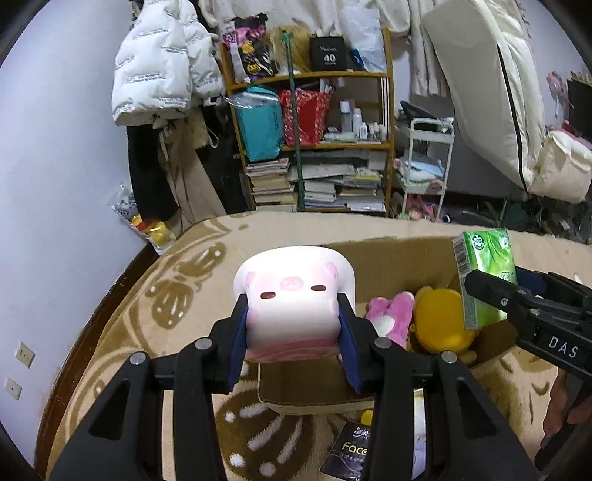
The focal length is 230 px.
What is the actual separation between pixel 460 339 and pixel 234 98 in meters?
1.00

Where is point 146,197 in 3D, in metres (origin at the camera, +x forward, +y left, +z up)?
(0.823, 0.628, 0.189)

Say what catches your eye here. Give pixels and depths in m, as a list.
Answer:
- cluttered shelf [311,141]: 0.905 m
- yellow plush [440,322]: 0.203 m
- pink plush [392,315]: 0.212 m
- open cardboard box [407,255]: 0.225 m

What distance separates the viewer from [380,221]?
44.1 centimetres

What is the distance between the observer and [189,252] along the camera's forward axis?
0.43 meters

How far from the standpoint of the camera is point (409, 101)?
91.6 cm

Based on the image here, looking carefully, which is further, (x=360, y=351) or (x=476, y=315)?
(x=476, y=315)

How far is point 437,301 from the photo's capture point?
0.726 feet

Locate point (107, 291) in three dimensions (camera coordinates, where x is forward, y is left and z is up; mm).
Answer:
(840, 923, -248)

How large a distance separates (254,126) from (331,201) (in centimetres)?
50.0

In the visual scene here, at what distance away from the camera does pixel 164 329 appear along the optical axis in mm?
290

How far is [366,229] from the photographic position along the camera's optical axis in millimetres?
426

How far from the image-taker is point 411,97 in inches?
34.97

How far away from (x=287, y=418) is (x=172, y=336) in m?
0.20

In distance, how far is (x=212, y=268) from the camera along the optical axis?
380mm

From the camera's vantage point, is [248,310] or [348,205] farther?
[348,205]

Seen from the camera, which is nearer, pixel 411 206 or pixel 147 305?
pixel 147 305

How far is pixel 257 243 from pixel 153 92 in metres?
0.58
